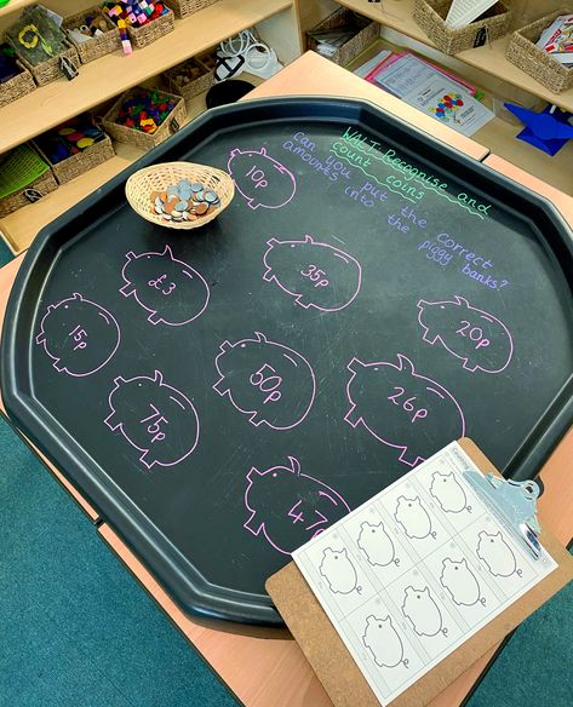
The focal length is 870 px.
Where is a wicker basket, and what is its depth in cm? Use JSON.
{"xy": [171, 177], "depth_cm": 156.3}
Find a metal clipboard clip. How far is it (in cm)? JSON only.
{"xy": [511, 505], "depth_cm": 118.1}
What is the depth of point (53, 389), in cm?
139.0
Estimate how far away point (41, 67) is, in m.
2.094
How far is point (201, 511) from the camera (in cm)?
127.7
